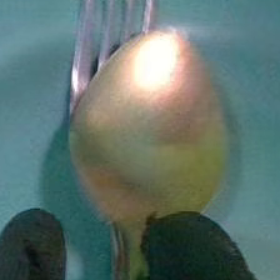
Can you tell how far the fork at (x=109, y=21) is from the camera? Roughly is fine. 135 millimeters.
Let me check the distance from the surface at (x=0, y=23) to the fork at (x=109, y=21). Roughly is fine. 28 millimeters.
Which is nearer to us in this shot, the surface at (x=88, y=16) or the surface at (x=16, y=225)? The surface at (x=16, y=225).
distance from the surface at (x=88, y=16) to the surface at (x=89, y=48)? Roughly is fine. 8 millimeters.
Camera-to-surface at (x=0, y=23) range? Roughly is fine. 127 millimeters.
